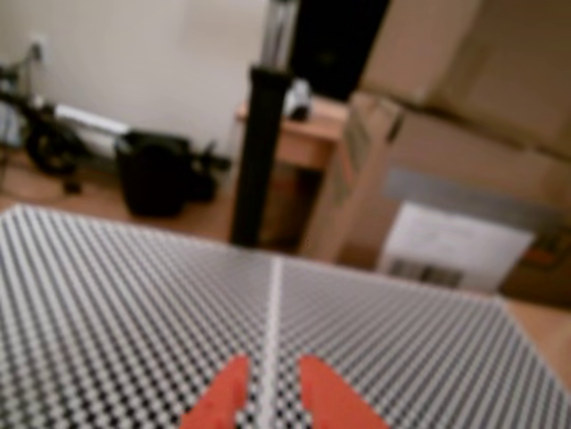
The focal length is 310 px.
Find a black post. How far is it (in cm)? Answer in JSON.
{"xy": [270, 84], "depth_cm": 26.7}
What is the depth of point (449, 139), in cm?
42.6
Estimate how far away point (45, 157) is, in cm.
134.6
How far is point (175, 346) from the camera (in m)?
0.215
